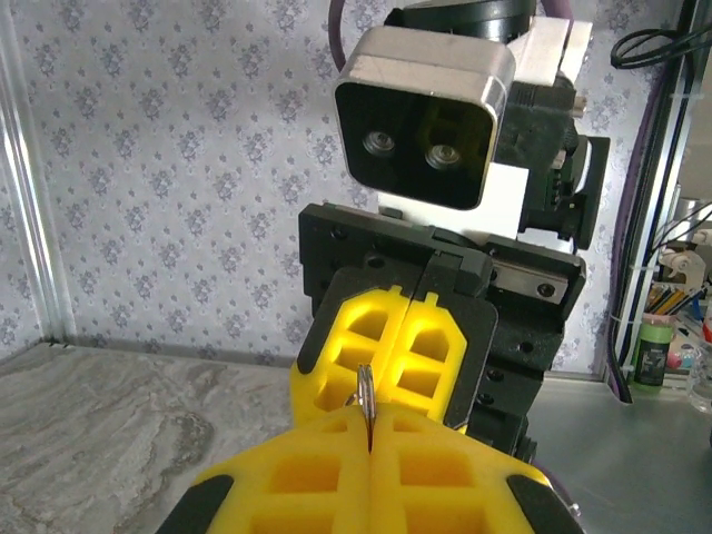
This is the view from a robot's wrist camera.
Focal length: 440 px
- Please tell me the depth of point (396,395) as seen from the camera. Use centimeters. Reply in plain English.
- Close to 11.8 cm.
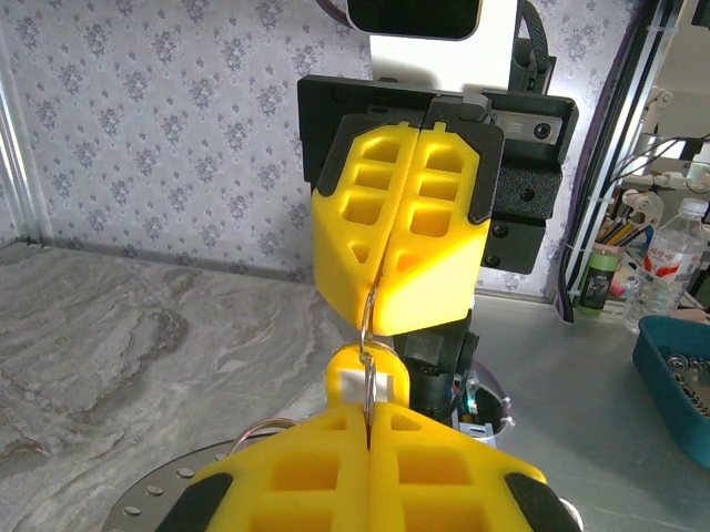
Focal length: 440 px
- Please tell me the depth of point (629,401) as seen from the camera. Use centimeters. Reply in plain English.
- Close to 57.0 cm.
